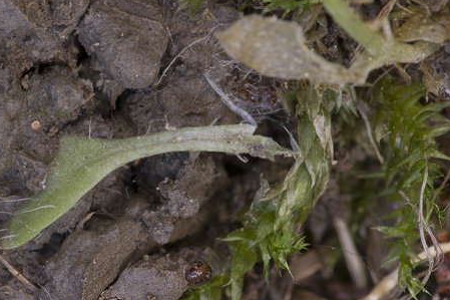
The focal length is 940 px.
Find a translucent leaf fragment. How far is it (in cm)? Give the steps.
Pixel: (281, 51)
Edges: (222, 31), (361, 81)
Size in pixels = sqrt((361 - 222)**2 + (81 - 31)**2) = 148 px
Physical size ~ 1.1 cm
Distance = focal length * physical size / size in pixels = 940 * 1.1 / 148 = 7.0 cm
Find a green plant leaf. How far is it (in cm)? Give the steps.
Pixel: (113, 156)
Edges: (11, 220), (252, 125)
Size in pixels = sqrt((252 - 11)**2 + (220 - 125)**2) = 259 px
Physical size ~ 2.1 cm
Distance = focal length * physical size / size in pixels = 940 * 2.1 / 259 = 7.6 cm
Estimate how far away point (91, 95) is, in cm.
7.7
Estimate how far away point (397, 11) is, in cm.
7.4
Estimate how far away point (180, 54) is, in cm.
7.7
